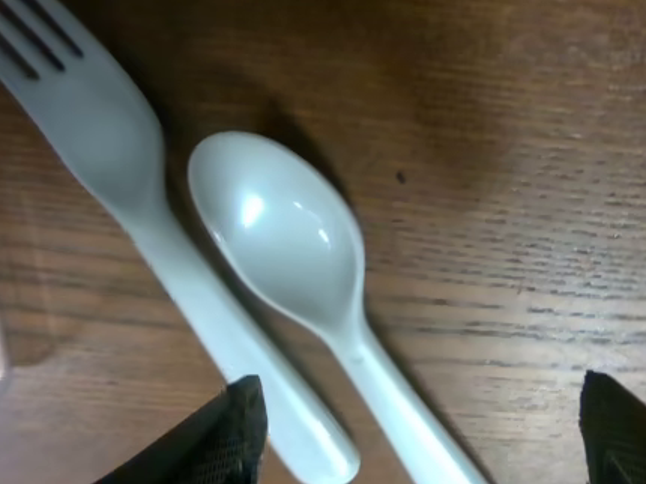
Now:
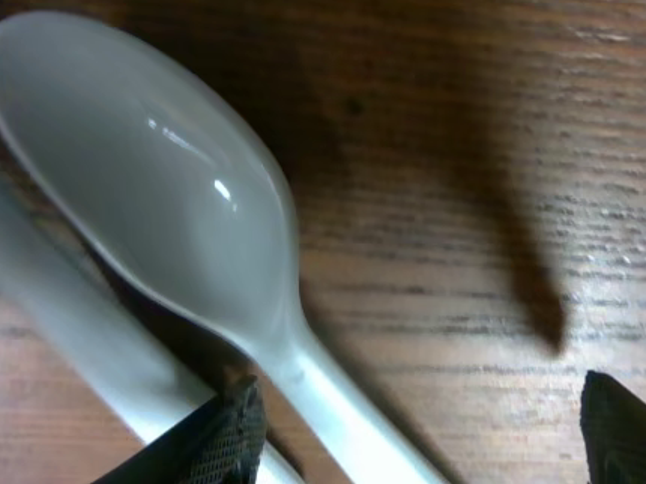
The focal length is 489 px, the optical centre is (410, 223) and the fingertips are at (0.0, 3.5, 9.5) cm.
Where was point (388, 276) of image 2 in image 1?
[422, 291]
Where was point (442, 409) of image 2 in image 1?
[459, 393]
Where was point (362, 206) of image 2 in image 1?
[406, 242]
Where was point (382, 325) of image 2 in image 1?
[417, 327]
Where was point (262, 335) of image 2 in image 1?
[336, 330]
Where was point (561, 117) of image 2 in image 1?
[540, 186]
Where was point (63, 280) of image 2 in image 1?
[211, 288]
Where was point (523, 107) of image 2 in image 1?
[515, 179]
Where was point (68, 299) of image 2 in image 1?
[210, 301]
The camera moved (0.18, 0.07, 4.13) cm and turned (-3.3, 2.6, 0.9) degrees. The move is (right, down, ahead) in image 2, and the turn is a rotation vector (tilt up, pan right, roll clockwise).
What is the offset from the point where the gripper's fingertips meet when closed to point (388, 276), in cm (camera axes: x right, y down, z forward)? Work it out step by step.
Same point in image 1: (422, 291)
Lens distortion: small
With the camera's turn undone = (422, 291) rotated by (3.3, -2.6, -0.9) degrees = (401, 262)
Shift in y = 262 − 276 = -14 px
Pixels from centre = 262 − 223 = 39 px
Depth = (focal length × move down − pixels from centre × move ahead) ÷ shift = (489 × 0.07 − 39 × 4.13) ÷ (-14) = (34.23 − 161.07) ÷ (-14) = -126.84 ÷ (-14) = 9.1 cm
Right of the camera = (x − centre x) × depth ÷ focal length = (388 − 410) × 9.1 ÷ 489 = -0.4 cm
Down from the camera = (y − centre y) × depth ÷ focal length = (276 − 223) × 9.1 ÷ 489 = 1.0 cm
From the fingertips = (right, down, depth) − fingertips = (-0.4, 1.0, 9.1) − (0.0, 3.5, 9.5) = (-0.4, -2.5, -0.4) cm
Would closing now pinch that exact spot? no
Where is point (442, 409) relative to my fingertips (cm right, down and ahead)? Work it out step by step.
Same point in image 1: (459, 393)
Lens distortion: small
With the camera's turn undone = (459, 393) rotated by (3.3, -2.6, -0.9) degrees = (438, 361)
Shift in y = 361 − 409 = -48 px
Pixels from centre = 361 − 223 = 138 px
Depth = (focal length × move down − pixels from centre × move ahead) ÷ shift = (489 × 0.07 − 138 × 4.13) ÷ (-48) = (34.23 − 569.94) ÷ (-48) = -535.71 ÷ (-48) = 11.2 cm
Right of the camera = (x − centre x) × depth ÷ focal length = (442 − 410) × 11.2 ÷ 489 = 0.7 cm
Down from the camera = (y − centre y) × depth ÷ focal length = (409 − 223) × 11.2 ÷ 489 = 4.3 cm
From the fingertips = (right, down, depth) − fingertips = (0.7, 4.3, 11.2) − (0.0, 3.5, 9.5) = (0.7, 0.8, 1.7) cm
Would closing now pinch that exact spot? maybe
